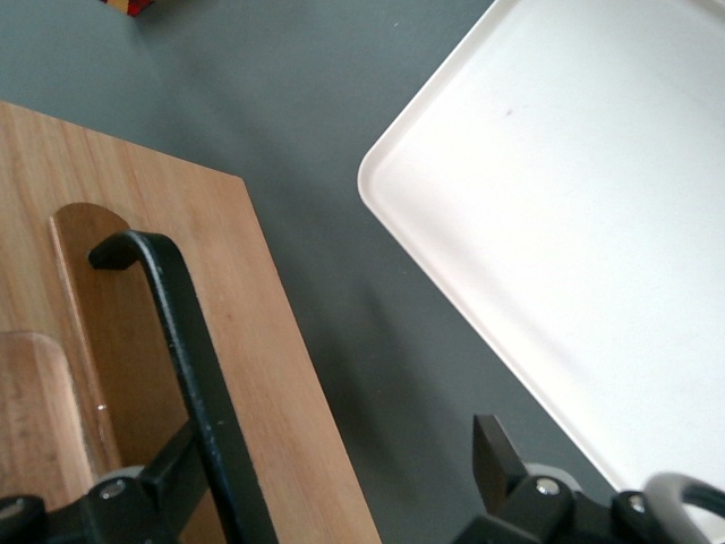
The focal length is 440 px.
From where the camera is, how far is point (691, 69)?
0.293 m

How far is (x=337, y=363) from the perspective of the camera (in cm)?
41.9

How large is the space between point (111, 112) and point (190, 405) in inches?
23.25

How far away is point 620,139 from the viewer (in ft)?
1.020

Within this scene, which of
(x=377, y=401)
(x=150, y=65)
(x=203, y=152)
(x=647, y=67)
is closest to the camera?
(x=647, y=67)

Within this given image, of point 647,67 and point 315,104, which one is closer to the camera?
point 647,67

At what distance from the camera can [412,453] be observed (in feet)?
1.257

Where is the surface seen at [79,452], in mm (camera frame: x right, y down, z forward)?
(-93, 58, 139)

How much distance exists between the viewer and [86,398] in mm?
146

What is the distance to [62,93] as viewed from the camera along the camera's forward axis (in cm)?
62.3

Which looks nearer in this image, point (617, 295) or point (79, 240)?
point (79, 240)

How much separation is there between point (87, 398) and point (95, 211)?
8.0 centimetres

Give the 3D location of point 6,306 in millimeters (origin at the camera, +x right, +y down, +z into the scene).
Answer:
(-119, 11, 142)

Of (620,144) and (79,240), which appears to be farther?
(620,144)

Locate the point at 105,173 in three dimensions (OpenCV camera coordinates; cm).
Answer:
(-12.0, -4.5, 19.8)

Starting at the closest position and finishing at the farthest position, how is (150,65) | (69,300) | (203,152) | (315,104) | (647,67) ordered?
(69,300), (647,67), (315,104), (203,152), (150,65)

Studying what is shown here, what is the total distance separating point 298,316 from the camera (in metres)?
0.439

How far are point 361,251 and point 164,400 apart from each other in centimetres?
25.9

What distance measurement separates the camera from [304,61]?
0.436 meters

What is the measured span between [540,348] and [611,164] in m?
0.145

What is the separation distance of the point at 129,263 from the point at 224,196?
10.3cm

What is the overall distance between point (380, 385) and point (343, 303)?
83 millimetres

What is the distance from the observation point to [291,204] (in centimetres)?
44.3
